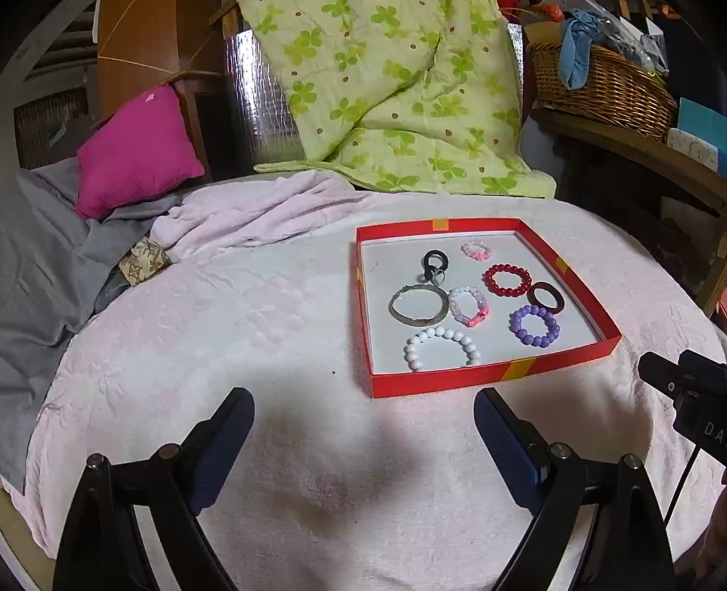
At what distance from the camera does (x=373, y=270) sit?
373 millimetres

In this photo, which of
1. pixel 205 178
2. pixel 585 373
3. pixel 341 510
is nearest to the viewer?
pixel 341 510

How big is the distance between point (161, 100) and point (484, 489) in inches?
39.70

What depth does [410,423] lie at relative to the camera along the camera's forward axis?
208 mm

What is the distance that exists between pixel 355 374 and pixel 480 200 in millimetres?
521

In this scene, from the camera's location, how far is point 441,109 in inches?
29.06

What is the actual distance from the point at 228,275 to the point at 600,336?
50.9 centimetres

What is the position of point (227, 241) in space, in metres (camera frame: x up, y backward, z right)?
(0.110, -0.530, -0.271)

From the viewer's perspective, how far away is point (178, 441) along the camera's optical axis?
197 millimetres

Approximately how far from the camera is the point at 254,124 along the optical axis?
85.4 cm

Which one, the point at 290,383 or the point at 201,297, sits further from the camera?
the point at 201,297

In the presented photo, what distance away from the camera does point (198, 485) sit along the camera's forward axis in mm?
59

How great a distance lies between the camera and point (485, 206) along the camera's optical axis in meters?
0.558

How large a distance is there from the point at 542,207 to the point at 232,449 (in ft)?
2.364

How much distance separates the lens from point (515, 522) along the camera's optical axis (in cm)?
13.2

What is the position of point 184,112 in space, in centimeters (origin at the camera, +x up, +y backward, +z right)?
(55.0, -60.8, -52.4)

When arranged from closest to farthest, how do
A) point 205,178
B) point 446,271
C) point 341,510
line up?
point 341,510, point 446,271, point 205,178

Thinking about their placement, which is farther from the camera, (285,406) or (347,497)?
(285,406)

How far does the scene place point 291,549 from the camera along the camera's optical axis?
133mm

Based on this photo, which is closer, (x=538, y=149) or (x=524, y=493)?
(x=524, y=493)

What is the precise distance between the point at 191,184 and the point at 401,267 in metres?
0.667

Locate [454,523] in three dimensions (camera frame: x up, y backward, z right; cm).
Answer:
(-15.0, -14.2, 6.1)

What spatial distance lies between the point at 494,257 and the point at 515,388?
0.208 metres
